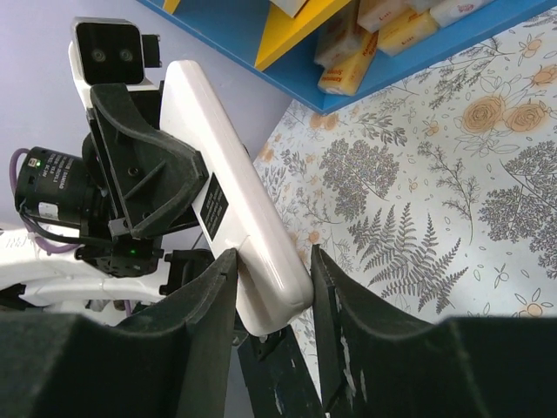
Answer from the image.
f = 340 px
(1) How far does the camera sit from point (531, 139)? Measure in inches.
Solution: Roughly 11 in.
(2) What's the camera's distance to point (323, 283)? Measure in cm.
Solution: Roughly 11 cm.
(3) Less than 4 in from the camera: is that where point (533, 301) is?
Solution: No.
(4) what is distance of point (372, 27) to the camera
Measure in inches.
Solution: Roughly 17 in.
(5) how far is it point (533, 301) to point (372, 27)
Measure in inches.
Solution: Roughly 14 in.
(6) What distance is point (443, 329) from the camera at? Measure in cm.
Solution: Roughly 4 cm.
